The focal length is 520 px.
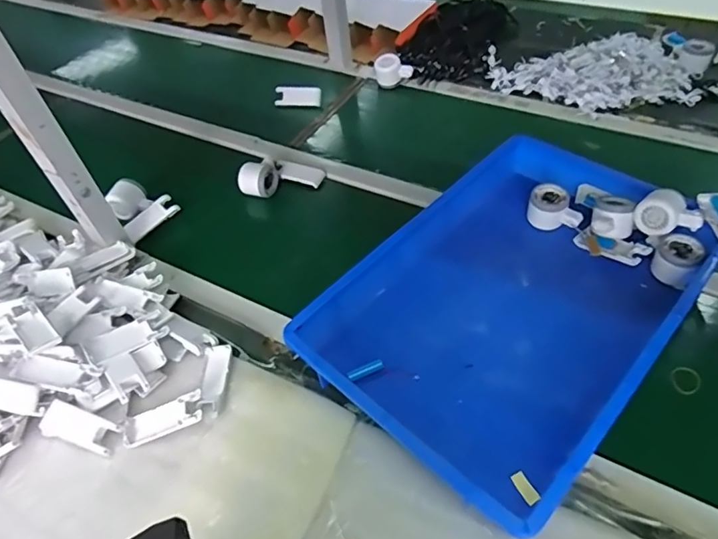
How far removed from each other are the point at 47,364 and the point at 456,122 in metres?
0.867

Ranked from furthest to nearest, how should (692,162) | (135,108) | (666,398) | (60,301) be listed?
1. (135,108)
2. (692,162)
3. (666,398)
4. (60,301)

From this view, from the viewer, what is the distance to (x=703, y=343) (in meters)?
0.819

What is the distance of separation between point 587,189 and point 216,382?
2.073 ft

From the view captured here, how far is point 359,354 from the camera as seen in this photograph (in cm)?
69.5

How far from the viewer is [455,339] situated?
705 millimetres

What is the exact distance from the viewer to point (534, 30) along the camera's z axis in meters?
1.242

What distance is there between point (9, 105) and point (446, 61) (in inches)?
33.98

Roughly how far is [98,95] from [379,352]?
99.0cm

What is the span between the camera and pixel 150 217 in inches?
35.57

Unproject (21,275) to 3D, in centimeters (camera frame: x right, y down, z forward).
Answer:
(-50.4, 0.9, 79.1)

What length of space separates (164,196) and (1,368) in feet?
1.204

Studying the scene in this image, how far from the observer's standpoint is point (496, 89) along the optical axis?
1.104 meters

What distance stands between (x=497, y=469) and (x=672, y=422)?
406mm

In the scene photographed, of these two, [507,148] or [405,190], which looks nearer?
[507,148]

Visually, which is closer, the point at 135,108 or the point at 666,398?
the point at 666,398

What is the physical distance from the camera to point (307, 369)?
707mm

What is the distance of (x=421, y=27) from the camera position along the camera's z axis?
4.097ft

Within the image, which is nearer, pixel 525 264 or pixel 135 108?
pixel 525 264

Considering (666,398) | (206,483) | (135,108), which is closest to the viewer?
(206,483)

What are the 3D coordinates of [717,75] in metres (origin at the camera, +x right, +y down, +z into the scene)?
(0.737, -0.398, 1.051)

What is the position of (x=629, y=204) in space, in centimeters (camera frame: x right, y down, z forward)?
(39.4, -9.5, 75.0)

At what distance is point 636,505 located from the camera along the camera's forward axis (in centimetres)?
55.2
